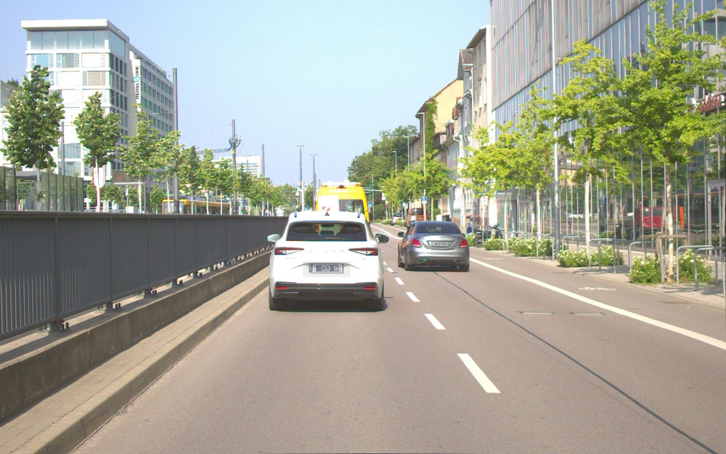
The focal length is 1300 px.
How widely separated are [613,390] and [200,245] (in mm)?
9547

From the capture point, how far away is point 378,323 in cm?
1900

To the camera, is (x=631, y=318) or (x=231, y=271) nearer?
(x=631, y=318)

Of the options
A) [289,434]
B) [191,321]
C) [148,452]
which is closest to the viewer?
[148,452]

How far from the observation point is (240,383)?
1178 centimetres

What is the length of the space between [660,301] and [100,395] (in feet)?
52.7

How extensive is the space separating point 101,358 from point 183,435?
241 centimetres

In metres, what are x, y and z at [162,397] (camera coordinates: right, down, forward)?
(-1.66, 1.46, 10.88)

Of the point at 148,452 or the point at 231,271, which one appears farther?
the point at 231,271

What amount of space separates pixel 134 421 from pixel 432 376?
3.77 metres

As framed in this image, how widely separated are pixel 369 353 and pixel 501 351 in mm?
1558

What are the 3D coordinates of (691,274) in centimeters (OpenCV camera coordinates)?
(757, 119, 2964)

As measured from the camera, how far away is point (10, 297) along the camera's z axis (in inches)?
358

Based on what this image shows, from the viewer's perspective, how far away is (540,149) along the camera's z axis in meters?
49.1

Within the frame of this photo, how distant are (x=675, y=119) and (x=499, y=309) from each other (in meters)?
10.6

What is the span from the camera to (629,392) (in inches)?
452

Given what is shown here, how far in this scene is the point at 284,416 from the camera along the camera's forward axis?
9.95 meters

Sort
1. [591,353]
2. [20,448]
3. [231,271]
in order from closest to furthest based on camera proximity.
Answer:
[20,448] → [591,353] → [231,271]

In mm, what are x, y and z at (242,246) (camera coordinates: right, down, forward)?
(-2425, 487, 26560)

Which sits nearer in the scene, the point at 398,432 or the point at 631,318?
the point at 398,432

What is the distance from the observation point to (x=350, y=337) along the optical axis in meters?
16.2

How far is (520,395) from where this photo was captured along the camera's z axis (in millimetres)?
11157

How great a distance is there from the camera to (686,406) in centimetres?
1064
